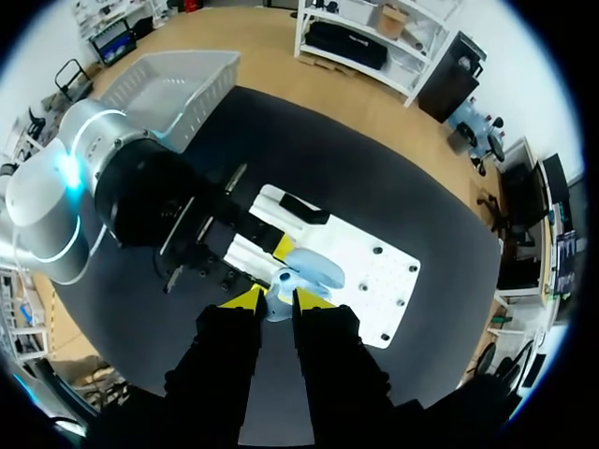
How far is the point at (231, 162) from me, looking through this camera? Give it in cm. 30.5 cm
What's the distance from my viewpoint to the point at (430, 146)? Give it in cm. 130.2 cm
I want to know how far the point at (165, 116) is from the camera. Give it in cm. 33.2 cm
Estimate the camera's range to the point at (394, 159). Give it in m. 0.335 m
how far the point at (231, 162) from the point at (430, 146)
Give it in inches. 69.1 in
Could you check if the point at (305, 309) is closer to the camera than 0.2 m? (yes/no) Yes
